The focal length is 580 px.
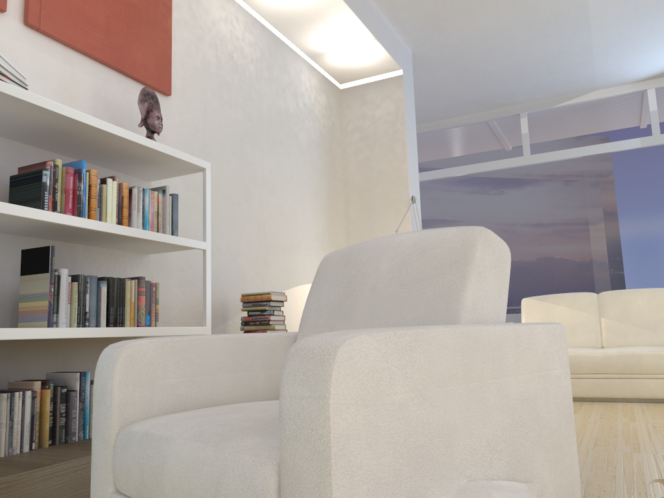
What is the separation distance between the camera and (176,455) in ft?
3.79

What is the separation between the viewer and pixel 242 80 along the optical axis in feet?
14.8

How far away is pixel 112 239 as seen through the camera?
287 centimetres

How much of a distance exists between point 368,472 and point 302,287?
416cm

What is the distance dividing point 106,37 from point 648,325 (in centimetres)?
447

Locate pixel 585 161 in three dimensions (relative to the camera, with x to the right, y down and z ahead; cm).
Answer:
(330, -113, 747)

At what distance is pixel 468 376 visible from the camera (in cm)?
111

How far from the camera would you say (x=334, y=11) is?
4.82m

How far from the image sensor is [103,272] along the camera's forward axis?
310cm

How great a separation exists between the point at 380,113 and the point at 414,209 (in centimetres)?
110

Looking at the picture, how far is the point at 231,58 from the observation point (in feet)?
14.4

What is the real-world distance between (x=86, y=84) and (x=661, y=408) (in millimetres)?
4099

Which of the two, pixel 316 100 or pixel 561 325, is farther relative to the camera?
pixel 316 100

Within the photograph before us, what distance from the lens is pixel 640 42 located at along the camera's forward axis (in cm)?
624

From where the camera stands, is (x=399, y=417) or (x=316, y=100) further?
(x=316, y=100)

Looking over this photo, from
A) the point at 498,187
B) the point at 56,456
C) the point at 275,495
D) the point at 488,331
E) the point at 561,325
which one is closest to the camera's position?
the point at 275,495

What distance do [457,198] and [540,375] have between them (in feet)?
39.2

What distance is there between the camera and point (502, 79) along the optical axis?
7047 mm

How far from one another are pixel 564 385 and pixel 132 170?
2614 millimetres

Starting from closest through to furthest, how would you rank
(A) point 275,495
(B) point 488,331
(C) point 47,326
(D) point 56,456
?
1. (A) point 275,495
2. (B) point 488,331
3. (D) point 56,456
4. (C) point 47,326

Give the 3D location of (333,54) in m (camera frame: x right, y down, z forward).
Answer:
(0.02, -1.88, 5.55)

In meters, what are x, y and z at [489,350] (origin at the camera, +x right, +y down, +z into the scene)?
(0.32, 0.21, 1.18)

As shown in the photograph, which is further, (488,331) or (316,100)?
(316,100)
